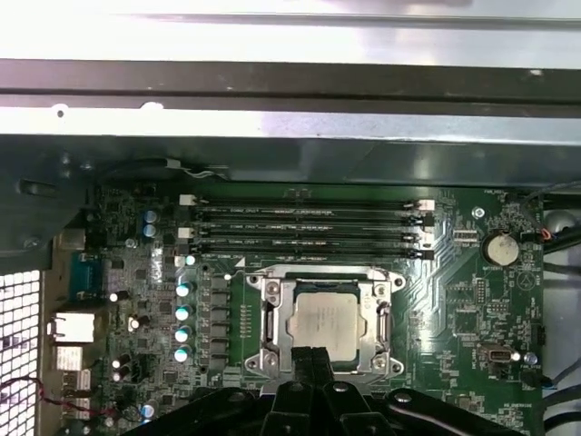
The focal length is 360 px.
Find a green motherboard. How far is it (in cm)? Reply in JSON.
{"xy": [416, 282], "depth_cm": 23.5}
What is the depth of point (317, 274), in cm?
23.3
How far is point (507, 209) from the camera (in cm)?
23.6
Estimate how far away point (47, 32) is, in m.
0.264
